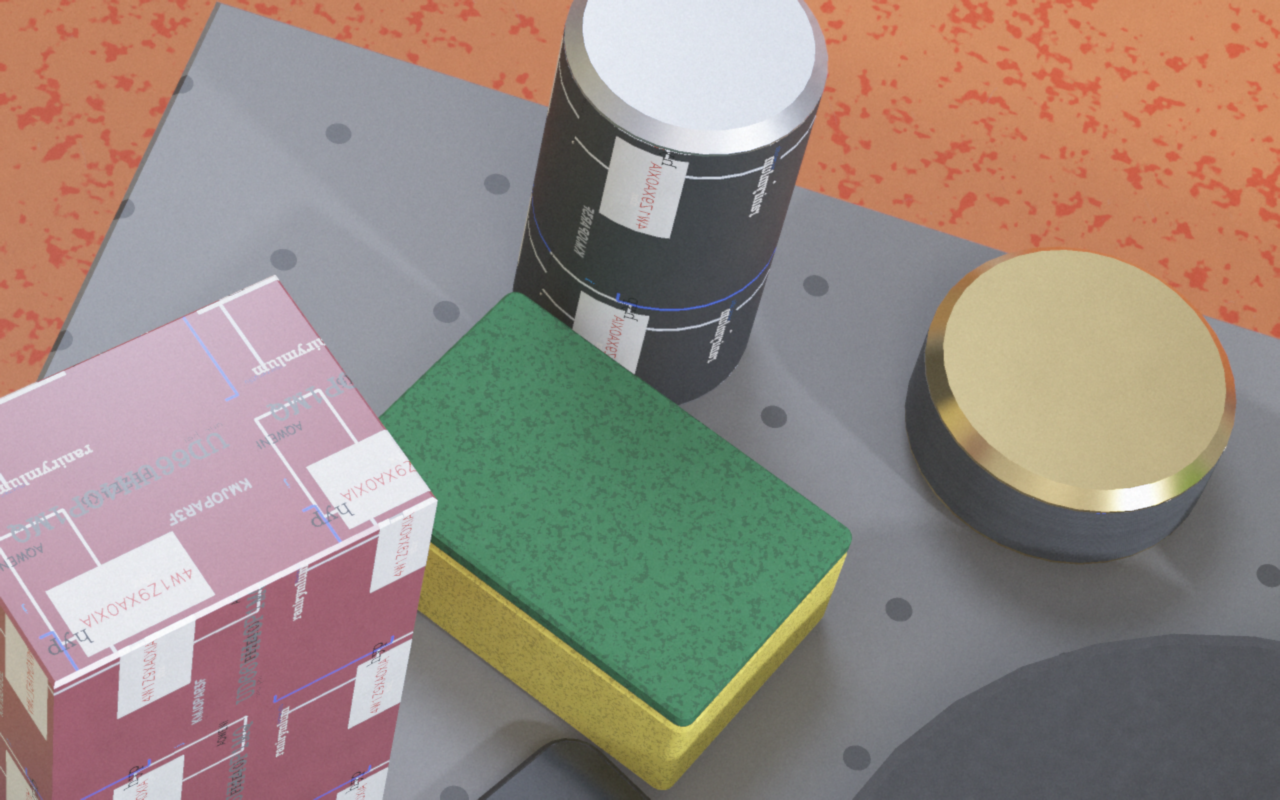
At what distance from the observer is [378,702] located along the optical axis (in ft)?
2.665

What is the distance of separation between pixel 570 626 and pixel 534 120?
193mm

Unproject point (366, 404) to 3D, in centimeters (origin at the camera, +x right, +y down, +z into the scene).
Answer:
(-5.8, 0.1, 75.7)

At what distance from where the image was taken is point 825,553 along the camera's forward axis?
2.929ft

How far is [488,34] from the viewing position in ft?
5.936

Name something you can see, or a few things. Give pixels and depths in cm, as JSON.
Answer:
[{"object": "sponge", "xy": [606, 540], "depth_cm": 88.5}]

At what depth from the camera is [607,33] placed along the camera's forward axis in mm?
870

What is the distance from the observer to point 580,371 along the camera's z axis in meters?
0.913

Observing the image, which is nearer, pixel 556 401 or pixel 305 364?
pixel 305 364

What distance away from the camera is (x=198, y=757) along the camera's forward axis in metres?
0.777

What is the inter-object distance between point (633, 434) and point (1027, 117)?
37.83 inches

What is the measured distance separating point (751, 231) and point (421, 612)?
129 millimetres

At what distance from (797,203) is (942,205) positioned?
795 millimetres

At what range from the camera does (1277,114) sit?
73.10 inches

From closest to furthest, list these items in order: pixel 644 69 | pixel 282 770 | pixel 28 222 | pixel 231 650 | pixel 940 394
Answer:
pixel 231 650 < pixel 282 770 < pixel 644 69 < pixel 940 394 < pixel 28 222

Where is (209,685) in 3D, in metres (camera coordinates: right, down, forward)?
(-0.091, 0.060, 0.752)

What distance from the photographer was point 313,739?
2.647 feet

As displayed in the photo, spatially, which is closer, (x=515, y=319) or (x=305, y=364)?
(x=305, y=364)
